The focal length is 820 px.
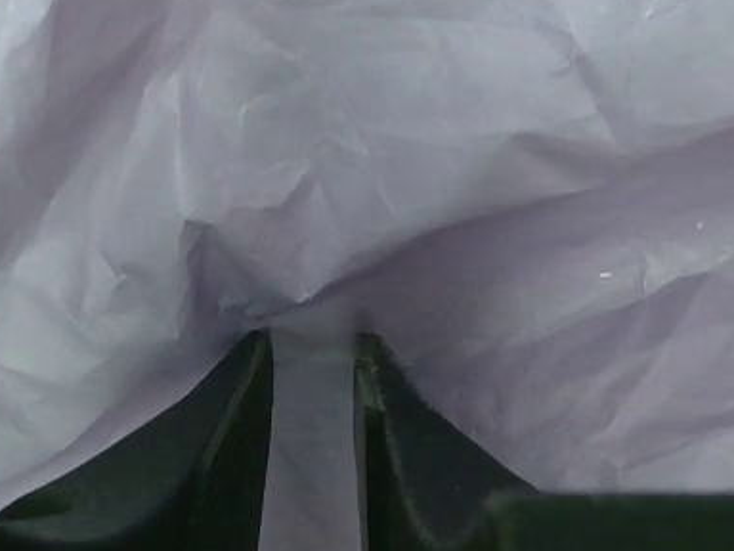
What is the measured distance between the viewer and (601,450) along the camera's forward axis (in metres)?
0.143

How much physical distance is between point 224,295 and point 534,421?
0.058m

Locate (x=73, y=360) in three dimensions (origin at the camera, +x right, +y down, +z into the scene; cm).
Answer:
(-5.3, 1.5, 14.7)

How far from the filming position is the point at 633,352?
139mm

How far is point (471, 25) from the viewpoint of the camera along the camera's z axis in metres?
0.137

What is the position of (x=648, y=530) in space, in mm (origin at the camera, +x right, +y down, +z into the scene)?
(11, 10, 34)

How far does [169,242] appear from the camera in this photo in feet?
0.465

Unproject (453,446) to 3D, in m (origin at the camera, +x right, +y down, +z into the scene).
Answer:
(0.010, 0.019, 0.093)

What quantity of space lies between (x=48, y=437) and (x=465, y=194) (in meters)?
0.087

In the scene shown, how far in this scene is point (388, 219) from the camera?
139mm

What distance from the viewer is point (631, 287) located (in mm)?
138

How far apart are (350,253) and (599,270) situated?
1.65 inches

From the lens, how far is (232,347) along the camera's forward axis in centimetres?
14.5

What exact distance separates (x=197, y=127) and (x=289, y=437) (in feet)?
0.187

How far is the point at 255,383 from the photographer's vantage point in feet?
0.398

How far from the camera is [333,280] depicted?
142mm

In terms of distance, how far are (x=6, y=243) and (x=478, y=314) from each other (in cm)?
8.6

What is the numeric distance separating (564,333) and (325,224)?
4.4 cm
